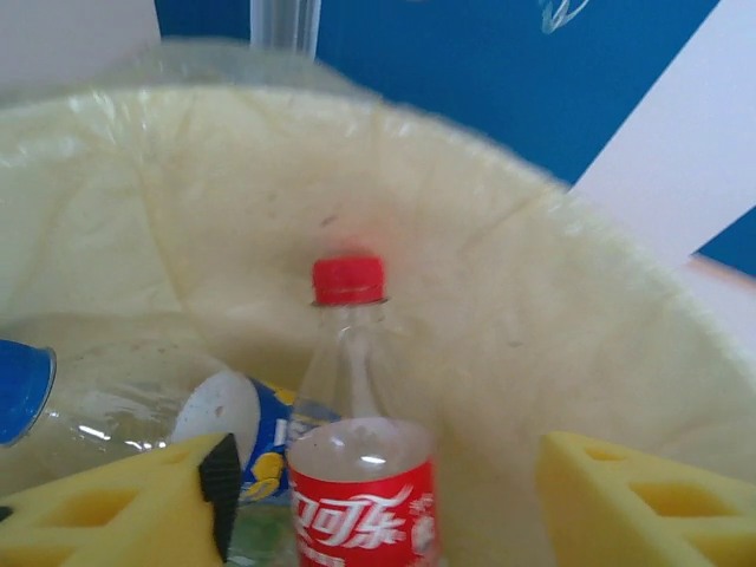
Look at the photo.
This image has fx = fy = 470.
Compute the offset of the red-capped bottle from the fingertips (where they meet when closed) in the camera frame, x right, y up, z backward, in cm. [-0.8, -3.2, -8.0]
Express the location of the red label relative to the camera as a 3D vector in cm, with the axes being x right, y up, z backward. [0.0, -8.7, -16.8]
